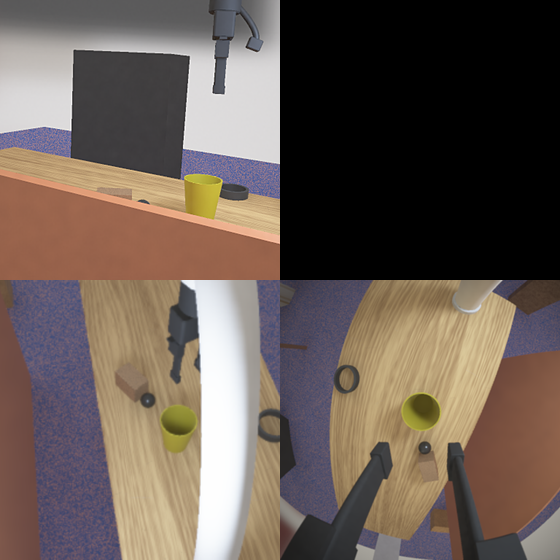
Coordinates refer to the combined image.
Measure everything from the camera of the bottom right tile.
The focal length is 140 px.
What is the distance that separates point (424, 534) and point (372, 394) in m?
2.718

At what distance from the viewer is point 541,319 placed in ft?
2.613

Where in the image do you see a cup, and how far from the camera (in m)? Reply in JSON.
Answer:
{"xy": [421, 411], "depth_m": 0.416}

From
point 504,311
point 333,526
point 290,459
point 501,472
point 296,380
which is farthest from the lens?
point 290,459

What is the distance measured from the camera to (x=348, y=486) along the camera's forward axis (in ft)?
1.835

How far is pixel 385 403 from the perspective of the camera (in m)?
0.421

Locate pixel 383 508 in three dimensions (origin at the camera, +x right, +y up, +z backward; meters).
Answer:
(-0.197, -0.454, -0.590)

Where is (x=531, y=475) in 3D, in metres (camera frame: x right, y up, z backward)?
(0.455, -0.233, -0.404)

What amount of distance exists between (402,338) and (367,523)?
0.986m

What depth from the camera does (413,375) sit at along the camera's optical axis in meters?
0.389

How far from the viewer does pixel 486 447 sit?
2.780 feet

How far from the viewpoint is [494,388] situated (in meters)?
0.965

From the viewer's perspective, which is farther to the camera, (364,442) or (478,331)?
(364,442)

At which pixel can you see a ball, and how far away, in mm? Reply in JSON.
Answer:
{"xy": [424, 447], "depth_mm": 413}

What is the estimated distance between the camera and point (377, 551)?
160.4 centimetres

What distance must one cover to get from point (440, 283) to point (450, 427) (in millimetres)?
490

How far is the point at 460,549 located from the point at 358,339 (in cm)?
122.7

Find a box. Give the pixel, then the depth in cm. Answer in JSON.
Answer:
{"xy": [428, 467], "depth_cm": 40.9}

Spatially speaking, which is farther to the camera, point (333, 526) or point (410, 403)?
point (410, 403)

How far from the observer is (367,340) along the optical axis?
36.1cm
